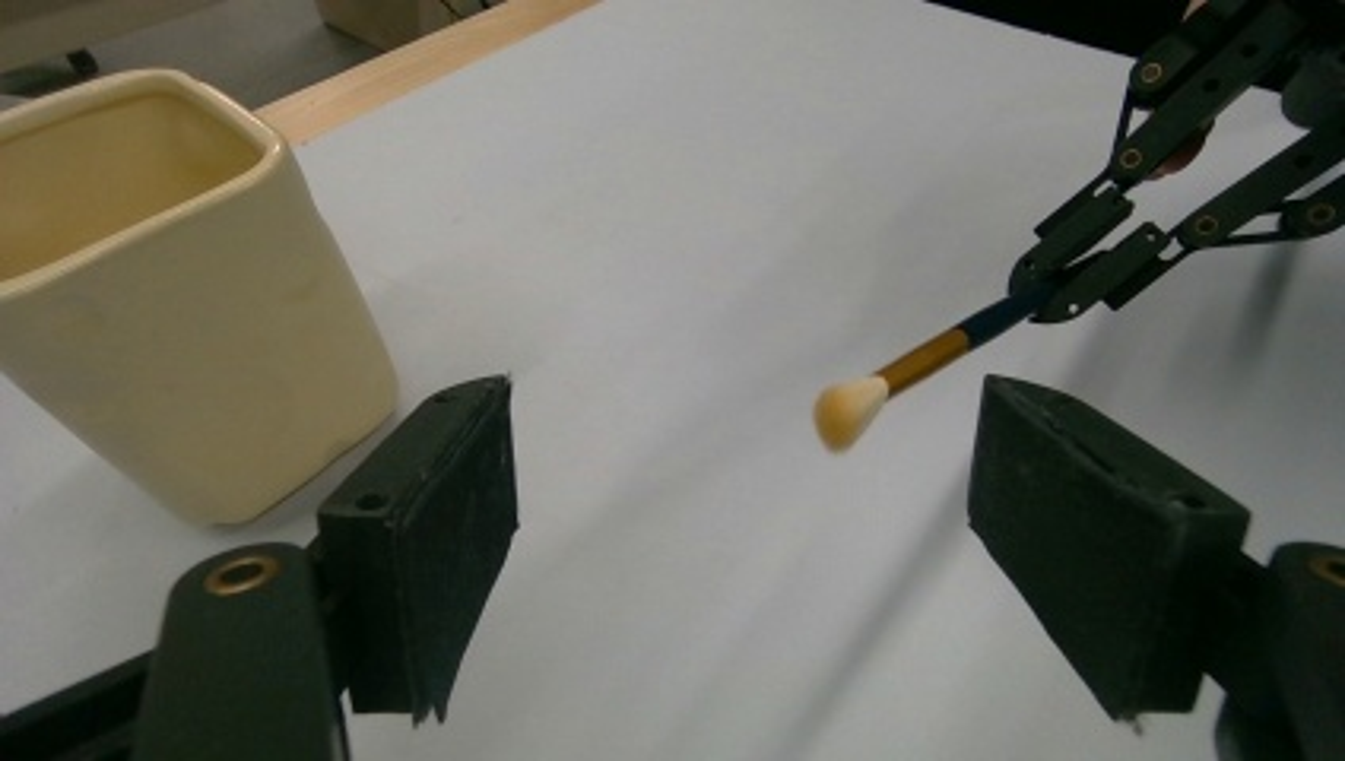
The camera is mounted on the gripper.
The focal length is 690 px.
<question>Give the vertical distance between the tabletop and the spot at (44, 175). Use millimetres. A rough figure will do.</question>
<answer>94 millimetres</answer>
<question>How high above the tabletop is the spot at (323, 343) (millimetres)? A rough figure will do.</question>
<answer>54 millimetres</answer>
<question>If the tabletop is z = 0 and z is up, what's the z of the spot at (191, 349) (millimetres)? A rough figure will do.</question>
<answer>77 millimetres</answer>
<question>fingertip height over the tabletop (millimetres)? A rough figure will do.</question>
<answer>115 millimetres</answer>
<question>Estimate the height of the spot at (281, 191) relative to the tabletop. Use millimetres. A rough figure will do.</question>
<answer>103 millimetres</answer>
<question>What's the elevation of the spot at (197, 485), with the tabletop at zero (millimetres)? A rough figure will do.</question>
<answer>33 millimetres</answer>
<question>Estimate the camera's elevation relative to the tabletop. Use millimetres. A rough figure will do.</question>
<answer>207 millimetres</answer>
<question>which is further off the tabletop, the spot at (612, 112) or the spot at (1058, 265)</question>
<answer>The spot at (1058, 265)</answer>
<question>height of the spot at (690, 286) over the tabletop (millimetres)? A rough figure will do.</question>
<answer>0 millimetres</answer>
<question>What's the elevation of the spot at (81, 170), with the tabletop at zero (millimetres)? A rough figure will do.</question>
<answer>92 millimetres</answer>
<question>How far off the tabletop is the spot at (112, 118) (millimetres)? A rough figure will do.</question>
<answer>102 millimetres</answer>
